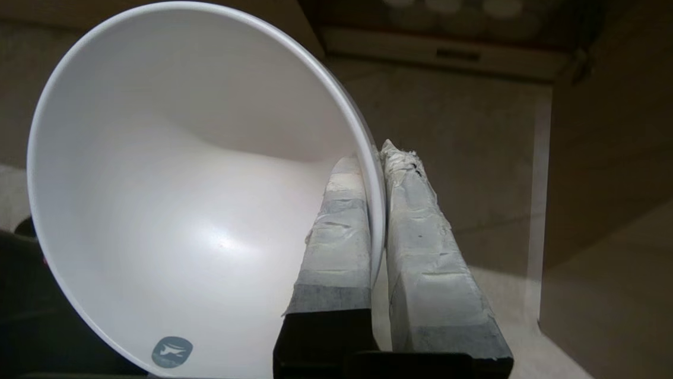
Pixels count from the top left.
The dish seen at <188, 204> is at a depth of 16.1 centimetres.
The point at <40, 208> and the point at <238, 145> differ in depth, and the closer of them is the point at <40, 208>.
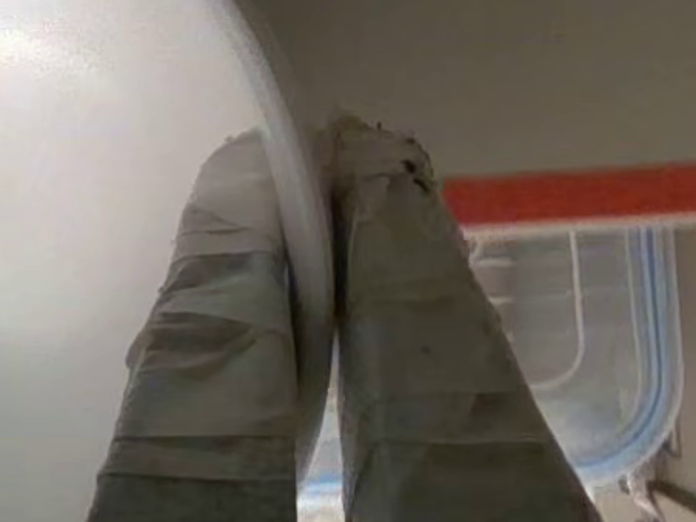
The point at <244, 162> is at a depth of 11.3 centimetres.
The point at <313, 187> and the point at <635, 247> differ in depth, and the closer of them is the point at <313, 187>.
